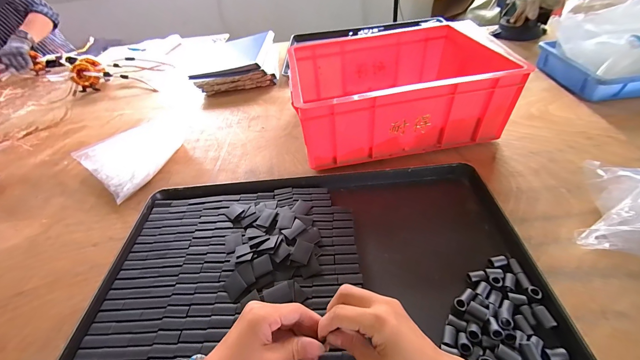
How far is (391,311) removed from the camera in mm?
252

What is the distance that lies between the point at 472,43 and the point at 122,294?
0.812 meters

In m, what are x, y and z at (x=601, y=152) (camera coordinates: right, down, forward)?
(0.505, -0.050, 0.484)

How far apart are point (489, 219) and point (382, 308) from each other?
0.264m

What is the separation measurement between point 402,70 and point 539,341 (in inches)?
24.18

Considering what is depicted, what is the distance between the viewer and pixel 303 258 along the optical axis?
1.245ft

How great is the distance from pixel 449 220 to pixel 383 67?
43.7cm

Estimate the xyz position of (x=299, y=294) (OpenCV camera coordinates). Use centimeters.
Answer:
(-2.7, 15.0, 35.3)

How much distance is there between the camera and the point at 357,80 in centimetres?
70.0

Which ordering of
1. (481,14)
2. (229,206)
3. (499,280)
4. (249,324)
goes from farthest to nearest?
(481,14) > (229,206) > (499,280) > (249,324)

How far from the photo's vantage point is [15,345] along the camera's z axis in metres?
0.362

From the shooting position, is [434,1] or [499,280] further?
[434,1]

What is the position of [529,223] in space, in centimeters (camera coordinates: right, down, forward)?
(31.8, 6.6, 41.0)

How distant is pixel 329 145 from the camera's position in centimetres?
50.2

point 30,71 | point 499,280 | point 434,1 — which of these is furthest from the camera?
point 434,1

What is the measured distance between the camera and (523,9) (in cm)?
84.0

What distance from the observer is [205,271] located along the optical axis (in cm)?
39.4

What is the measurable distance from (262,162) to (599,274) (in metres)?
0.562

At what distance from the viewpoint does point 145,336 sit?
339 mm

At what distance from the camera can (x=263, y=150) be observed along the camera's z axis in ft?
2.024

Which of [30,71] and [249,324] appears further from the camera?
[30,71]

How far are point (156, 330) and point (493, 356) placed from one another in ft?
1.302

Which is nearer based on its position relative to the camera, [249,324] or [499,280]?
[249,324]
